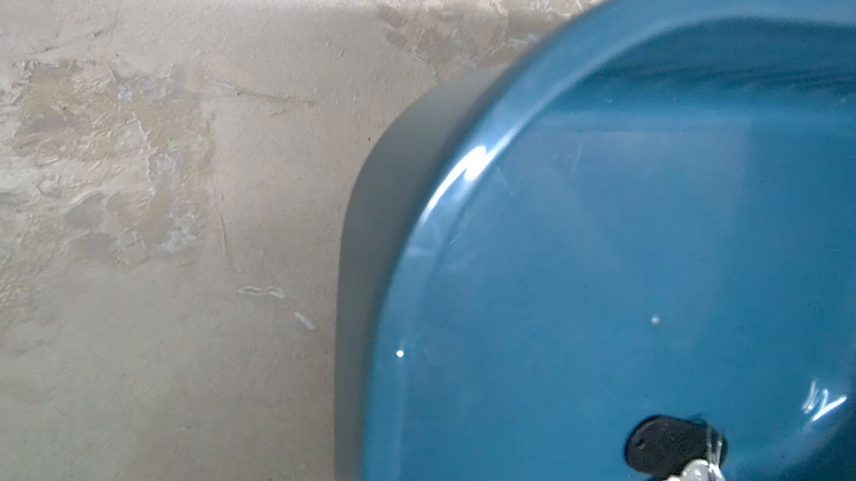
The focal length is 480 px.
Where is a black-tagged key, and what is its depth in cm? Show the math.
Pixel: (665, 443)
Endpoints: (672, 476), (681, 419)
Size in pixels = √((681 - 672)² + (476 - 419)²) = 58 px
True size ≈ 2.1 cm
Distance = focal length · true size / size in pixels = 480 · 2.1 / 58 = 17.4 cm
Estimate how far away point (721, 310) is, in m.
0.16
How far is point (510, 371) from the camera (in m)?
0.15
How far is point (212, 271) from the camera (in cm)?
17.6
